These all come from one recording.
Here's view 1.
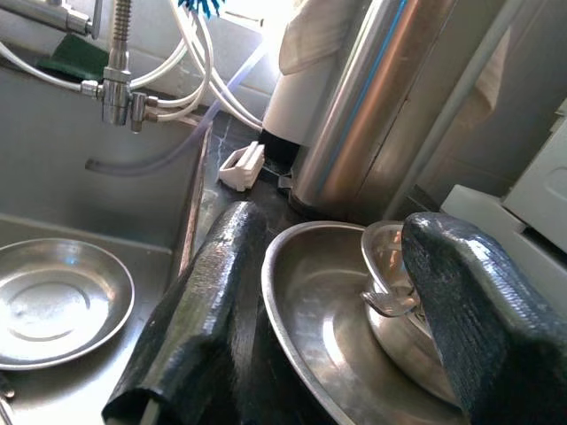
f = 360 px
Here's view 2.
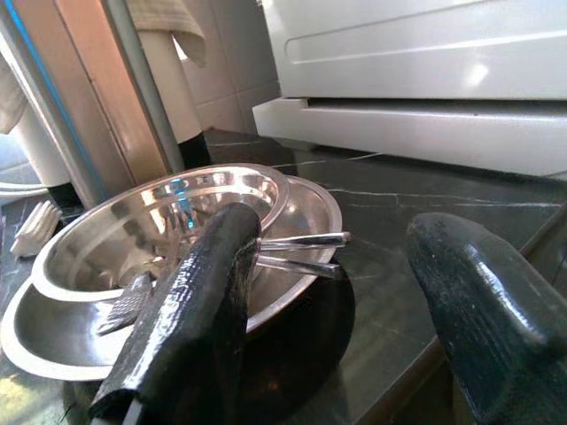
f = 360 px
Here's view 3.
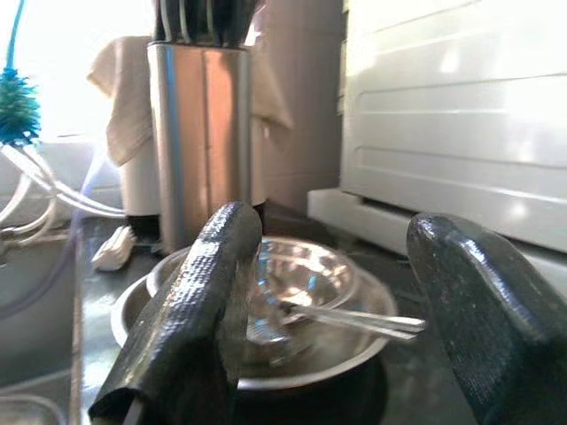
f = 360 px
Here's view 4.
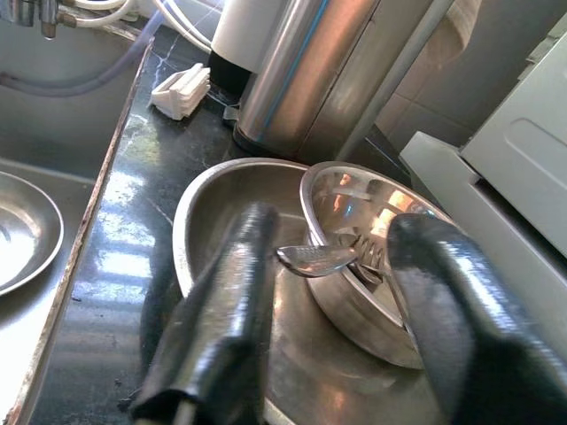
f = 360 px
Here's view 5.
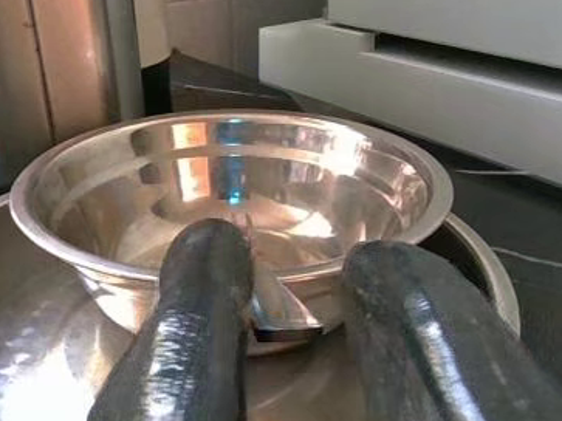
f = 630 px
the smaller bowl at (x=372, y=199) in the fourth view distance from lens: 0.24 m
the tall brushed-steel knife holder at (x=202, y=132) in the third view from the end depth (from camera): 0.40 m
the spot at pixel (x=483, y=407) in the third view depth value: 0.07 m
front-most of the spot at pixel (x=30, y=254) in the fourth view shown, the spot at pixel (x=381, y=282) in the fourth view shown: the spot at pixel (x=381, y=282) in the fourth view shown
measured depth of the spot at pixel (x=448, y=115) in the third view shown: 0.42 m
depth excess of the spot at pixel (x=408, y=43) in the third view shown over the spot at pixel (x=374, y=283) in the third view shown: 0.19 m
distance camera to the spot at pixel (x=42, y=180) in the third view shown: 0.46 m
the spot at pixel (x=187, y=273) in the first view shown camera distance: 0.07 m
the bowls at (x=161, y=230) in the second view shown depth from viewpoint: 0.24 m
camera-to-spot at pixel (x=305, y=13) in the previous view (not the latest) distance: 0.27 m
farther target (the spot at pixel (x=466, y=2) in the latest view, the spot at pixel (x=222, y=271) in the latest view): the spot at pixel (x=466, y=2) in the latest view
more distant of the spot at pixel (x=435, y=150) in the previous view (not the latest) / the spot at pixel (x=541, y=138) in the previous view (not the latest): the spot at pixel (x=435, y=150) in the previous view (not the latest)
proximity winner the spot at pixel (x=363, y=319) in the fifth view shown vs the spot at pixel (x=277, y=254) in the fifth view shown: the spot at pixel (x=363, y=319) in the fifth view shown
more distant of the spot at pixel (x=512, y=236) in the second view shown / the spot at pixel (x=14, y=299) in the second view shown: the spot at pixel (x=512, y=236) in the second view shown
